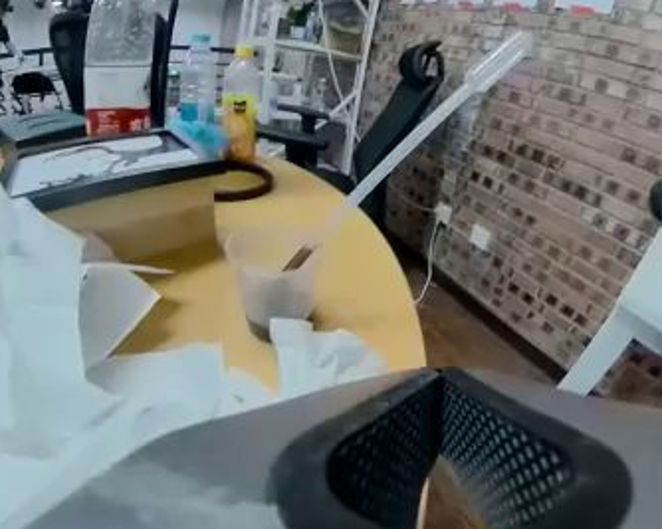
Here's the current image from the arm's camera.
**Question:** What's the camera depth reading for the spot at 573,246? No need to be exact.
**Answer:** 32 inches

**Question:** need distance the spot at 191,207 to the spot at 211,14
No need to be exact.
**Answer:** 210 inches

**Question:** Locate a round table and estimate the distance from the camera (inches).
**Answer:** 367,292, 12 inches

